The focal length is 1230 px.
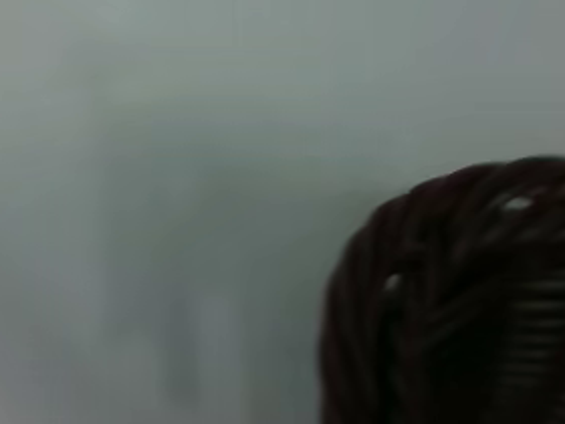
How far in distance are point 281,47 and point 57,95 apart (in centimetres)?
6.1

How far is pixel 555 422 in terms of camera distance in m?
0.305

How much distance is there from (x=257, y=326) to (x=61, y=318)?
48 mm

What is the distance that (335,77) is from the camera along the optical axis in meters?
0.325

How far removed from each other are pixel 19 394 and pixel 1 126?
0.070m

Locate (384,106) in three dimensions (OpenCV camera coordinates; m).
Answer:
(0.026, -0.028, 0.324)

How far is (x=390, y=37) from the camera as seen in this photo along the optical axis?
331 mm

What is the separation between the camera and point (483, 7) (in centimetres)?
33.7

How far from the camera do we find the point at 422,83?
1.073 ft

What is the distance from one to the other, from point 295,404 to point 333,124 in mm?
73

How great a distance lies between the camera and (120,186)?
0.309 m

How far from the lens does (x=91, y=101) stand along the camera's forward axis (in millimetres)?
316

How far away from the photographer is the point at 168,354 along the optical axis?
0.970ft

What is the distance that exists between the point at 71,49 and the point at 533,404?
0.145 m

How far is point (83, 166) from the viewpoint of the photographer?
310 mm

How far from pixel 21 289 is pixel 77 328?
0.67 inches

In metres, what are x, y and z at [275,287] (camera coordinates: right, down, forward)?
(-0.002, 0.019, 0.304)

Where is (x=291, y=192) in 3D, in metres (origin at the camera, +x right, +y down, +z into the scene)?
(0.002, -0.005, 0.313)
